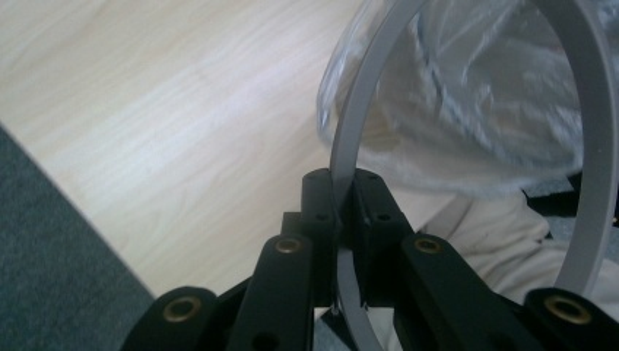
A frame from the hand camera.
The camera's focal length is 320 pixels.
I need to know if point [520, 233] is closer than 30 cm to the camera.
nope
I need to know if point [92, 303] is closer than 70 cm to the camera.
nope
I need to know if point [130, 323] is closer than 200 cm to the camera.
yep
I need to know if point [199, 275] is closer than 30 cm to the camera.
nope
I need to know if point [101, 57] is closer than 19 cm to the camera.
nope
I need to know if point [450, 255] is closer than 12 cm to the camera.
yep
